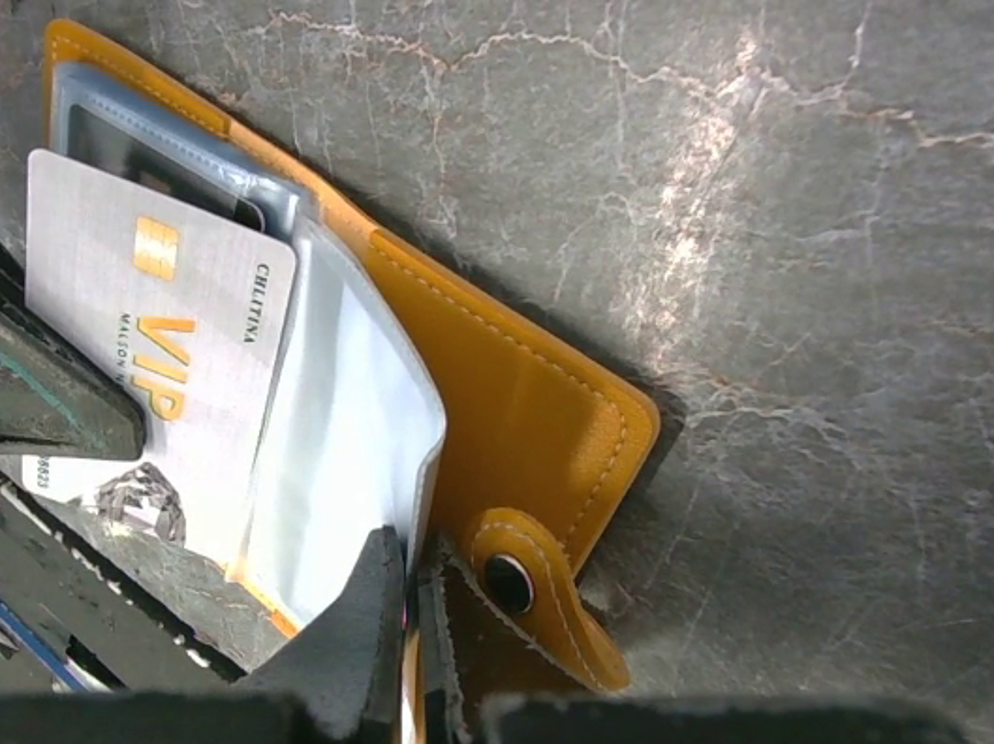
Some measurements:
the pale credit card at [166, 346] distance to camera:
0.164 m
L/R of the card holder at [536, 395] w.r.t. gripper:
right
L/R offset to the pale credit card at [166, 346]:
left 0.050 m
